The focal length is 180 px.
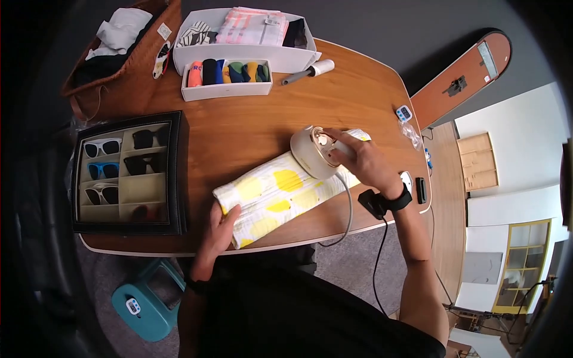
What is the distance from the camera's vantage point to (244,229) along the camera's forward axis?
35.4cm

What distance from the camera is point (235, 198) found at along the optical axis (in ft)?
1.137

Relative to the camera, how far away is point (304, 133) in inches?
14.95

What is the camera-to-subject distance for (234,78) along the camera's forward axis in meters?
0.391

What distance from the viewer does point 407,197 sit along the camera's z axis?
29.1 cm

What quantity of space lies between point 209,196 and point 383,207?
36.6 cm

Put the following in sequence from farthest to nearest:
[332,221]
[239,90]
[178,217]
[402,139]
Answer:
[402,139] → [332,221] → [239,90] → [178,217]

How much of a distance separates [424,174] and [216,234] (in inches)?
32.40

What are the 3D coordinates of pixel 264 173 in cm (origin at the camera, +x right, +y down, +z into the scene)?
(-6.5, -2.3, 38.3)

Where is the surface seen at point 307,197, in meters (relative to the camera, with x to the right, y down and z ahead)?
(0.028, 0.029, 0.428)

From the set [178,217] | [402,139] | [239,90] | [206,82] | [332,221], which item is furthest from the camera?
[402,139]

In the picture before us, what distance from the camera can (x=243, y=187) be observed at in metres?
0.356

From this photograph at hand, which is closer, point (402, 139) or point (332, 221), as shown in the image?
point (332, 221)

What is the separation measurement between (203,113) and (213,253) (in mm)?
325

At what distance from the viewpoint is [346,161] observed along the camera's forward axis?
335 millimetres

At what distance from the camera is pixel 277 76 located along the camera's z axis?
486 millimetres

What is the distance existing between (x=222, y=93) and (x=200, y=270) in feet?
1.325

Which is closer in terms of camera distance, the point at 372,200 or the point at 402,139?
the point at 372,200

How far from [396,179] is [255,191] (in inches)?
10.92

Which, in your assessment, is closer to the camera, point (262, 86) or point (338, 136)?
point (338, 136)

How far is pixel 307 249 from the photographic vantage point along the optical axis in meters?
0.556

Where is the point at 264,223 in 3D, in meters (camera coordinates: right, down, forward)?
(-0.066, 0.081, 0.382)

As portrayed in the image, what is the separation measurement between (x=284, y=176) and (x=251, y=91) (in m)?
0.243
